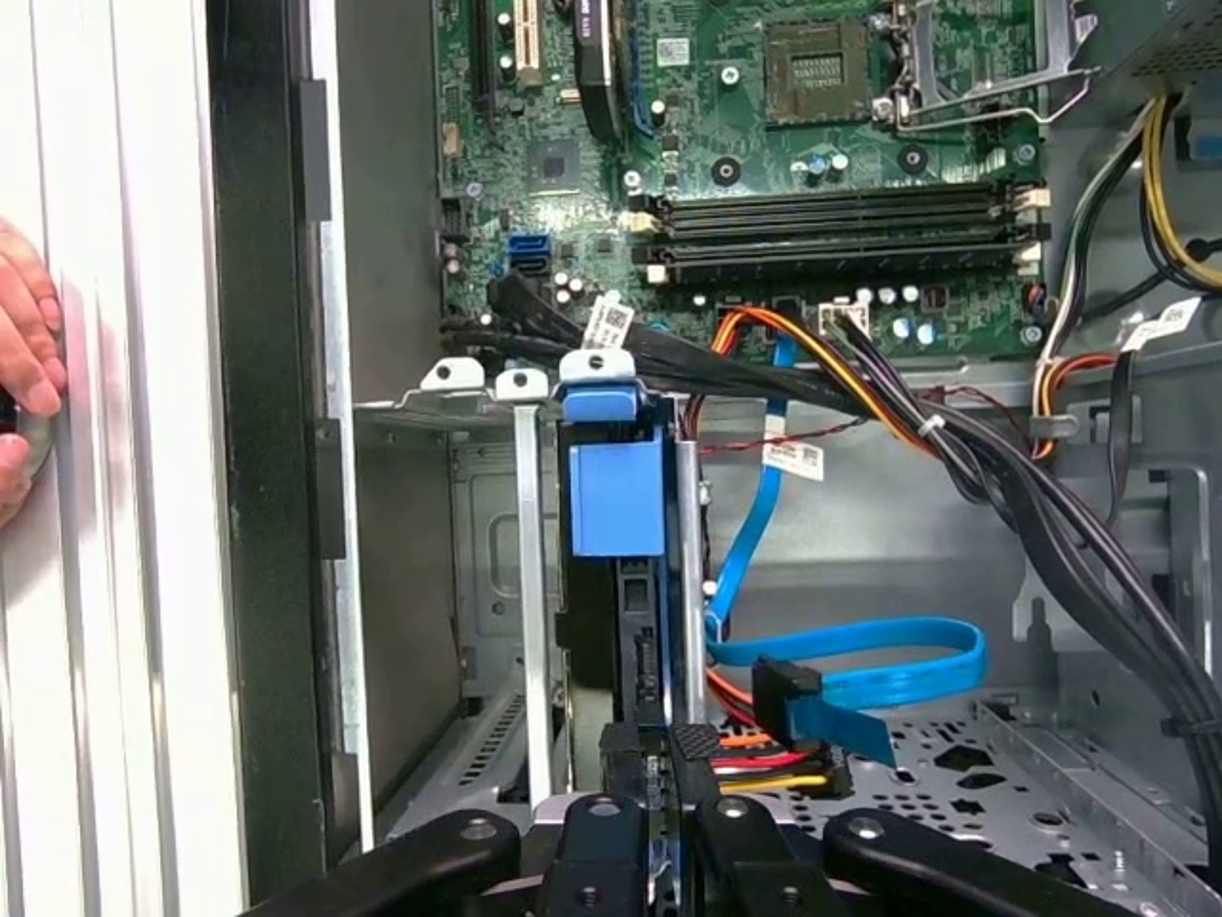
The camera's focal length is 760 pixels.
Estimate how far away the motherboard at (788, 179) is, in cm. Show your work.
Actual size ≈ 24.3 cm
Edge pixels: (442, 179), (1039, 179)
Apparent size = 1039 - 442 = 597 px
Depth = focal length · actual size / apparent size = 760 · 24.3 / 597 = 30.9 cm
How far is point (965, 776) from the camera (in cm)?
26.1
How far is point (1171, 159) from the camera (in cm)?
30.5
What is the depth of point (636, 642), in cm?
18.2
